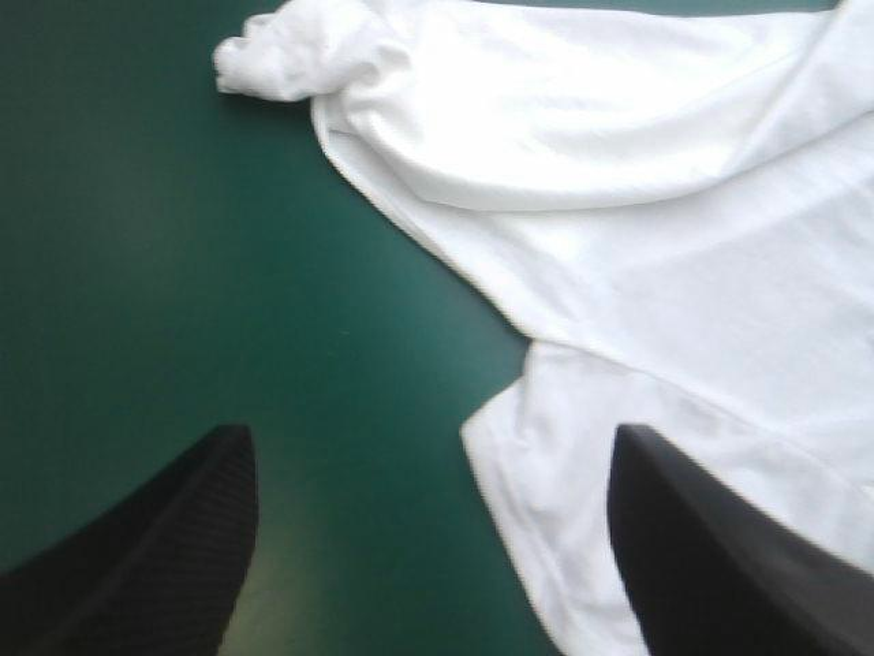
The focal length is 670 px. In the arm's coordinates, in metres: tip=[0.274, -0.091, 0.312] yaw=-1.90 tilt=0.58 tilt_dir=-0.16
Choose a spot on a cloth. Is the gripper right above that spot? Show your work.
Cloth: pixel (647, 183)
Where the gripper would land: (487, 448)
Gap right in the picture ≈ 0.089 m
Gap up in the picture ≈ 0.134 m
Picture right, in the arm's axes = (cos(yaw), sin(yaw)) = (cos(-1.90), sin(-1.90)) = (-0.323, -0.946)
Picture up, in the arm's axes = (-sin(yaw), cos(yaw)) = (0.946, -0.323)
Move = gap right × picture right + gap up × picture up = 0.089 × (-0.323, -0.946) + 0.134 × (0.946, -0.323) = (0.098, -0.127) m
New position = tip + move = (0.274, -0.091) + (0.098, -0.127) = (0.372, -0.218) m
Distance to move = √(0.098² + (-0.127)²) = 0.160 m
Lined up (within 0.02 m)? 0.160 ≥ 0.02, so no
